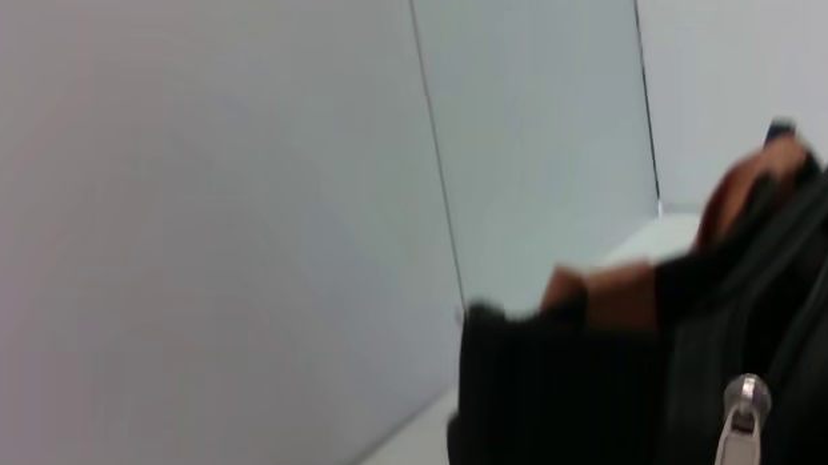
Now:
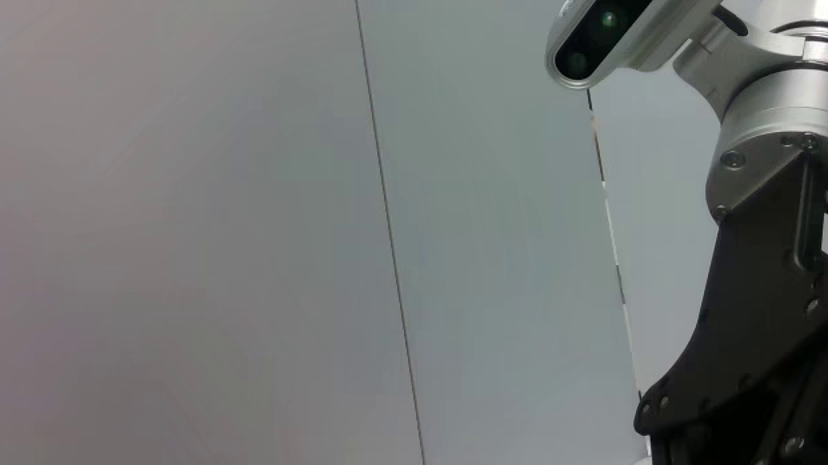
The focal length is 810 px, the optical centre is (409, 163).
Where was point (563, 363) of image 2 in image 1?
[581, 125]
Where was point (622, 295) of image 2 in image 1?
[641, 58]
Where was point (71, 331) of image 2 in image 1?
[93, 85]
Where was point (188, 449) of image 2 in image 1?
[223, 202]
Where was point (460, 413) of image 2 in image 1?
[482, 172]
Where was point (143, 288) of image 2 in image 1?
[161, 44]
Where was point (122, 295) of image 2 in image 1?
[140, 50]
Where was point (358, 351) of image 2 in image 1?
[381, 111]
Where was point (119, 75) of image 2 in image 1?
out of view
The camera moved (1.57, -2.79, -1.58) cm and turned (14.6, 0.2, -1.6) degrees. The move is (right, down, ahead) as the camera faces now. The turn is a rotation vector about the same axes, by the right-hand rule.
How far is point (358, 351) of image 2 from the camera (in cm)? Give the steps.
In image 1: (381, 111)
Lens distortion: small
Without the rotation = (381, 111) rotated by (-14.6, -0.2, 1.6) degrees = (376, 319)
Disparity in y = 319 - 351 = -32 px
Pixels from centre = 319 - 163 = 156 px
Depth = (focal length · move down - pixels from centre · move ahead) / disparity = (810 · (-2.79) - 156 · (-1.58)) / (-32) = (-2259.9 - (-246.48)) / (-32) = -2013.42 / (-32) = 62.9 cm
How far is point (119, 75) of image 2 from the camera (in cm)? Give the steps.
In image 1: out of view, so can't triangulate
Estimated depth ≈ 51.8 cm
